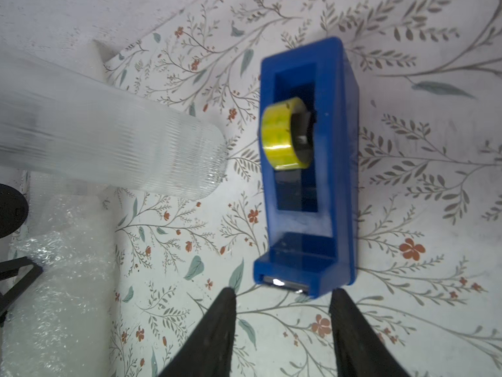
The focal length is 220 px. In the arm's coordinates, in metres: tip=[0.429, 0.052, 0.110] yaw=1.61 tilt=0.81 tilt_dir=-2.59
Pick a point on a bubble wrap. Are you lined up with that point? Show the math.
Bubble wrap: pixel (58, 324)
Where the gripper would land if lowered straight down: (307, 288)
Error right in the picture ≈ -0.317 m
Error up in the picture ≈ -0.075 m
Picture right, in the arm's axes = (cos(yaw), sin(yaw)) = (cos(1.61), sin(1.61)) = (-0.039, 0.999)
Picture up, in the arm's axes = (-sin(yaw), cos(yaw)) = (-0.999, -0.039)
Move = error right × picture right + error up × picture up = -0.317 × (-0.039, 0.999) + (-0.075) × (-0.999, -0.039) = (0.087, -0.314) m
Target = tip + move = (0.429, 0.052) + (0.087, -0.314) = (0.516, -0.262) m
Length of the move = √(0.087² + (-0.314)²) = 0.326 m
Lined up (within 0.02 m)? 0.326 ≥ 0.02, so no
